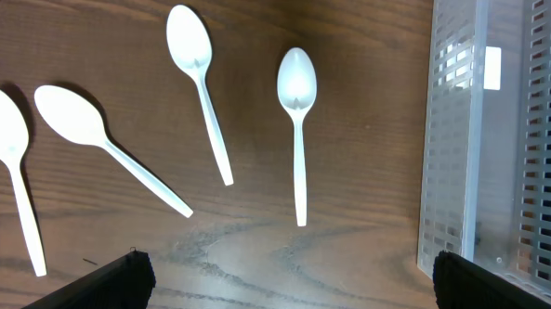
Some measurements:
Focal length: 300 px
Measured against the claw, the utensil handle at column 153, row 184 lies left.
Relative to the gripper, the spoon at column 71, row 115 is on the left.
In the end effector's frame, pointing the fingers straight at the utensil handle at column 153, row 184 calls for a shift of 126 mm left and 70 mm down.
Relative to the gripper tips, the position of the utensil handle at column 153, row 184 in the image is higher.
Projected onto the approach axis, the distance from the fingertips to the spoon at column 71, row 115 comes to 188 mm.
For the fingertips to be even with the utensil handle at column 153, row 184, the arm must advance 172 mm.
